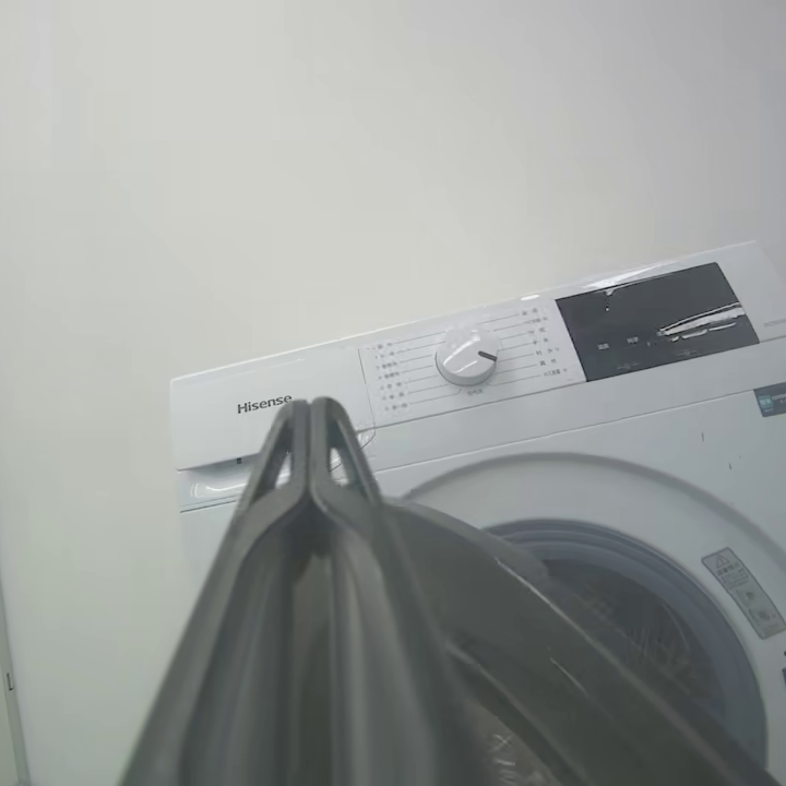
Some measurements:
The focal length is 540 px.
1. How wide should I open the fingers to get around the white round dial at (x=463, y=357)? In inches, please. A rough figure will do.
2
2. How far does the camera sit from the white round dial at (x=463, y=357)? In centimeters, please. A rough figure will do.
50
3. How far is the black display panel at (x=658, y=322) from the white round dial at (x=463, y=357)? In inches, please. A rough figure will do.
7
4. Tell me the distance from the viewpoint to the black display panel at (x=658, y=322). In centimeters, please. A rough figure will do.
49
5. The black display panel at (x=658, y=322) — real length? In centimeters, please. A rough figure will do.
16
